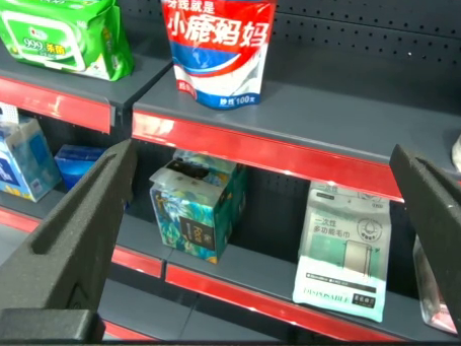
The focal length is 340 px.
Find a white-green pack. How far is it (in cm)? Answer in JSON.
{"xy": [340, 276], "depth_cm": 63.3}
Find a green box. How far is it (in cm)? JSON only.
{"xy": [60, 29], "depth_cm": 42.7}
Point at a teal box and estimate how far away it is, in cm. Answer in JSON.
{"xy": [8, 144], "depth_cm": 66.4}
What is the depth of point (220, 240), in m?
0.665
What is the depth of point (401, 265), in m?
0.718
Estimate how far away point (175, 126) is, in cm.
42.7
